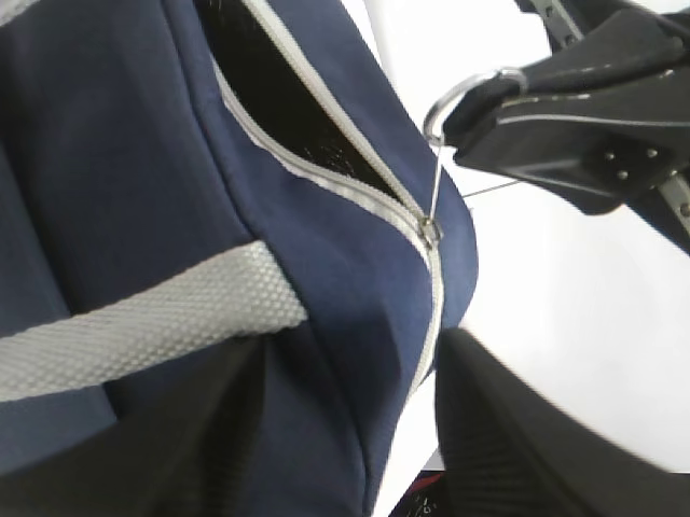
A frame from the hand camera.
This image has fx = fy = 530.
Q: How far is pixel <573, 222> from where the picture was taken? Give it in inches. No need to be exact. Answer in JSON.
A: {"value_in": 27}
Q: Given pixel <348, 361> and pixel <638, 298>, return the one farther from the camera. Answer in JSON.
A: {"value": "pixel <638, 298>"}
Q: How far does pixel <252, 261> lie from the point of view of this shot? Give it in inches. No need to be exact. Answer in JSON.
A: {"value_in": 4}
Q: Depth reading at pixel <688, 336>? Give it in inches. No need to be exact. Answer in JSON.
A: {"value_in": 25}
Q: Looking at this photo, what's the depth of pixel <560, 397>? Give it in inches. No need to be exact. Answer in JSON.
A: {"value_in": 29}
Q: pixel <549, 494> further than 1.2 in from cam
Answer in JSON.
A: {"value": true}
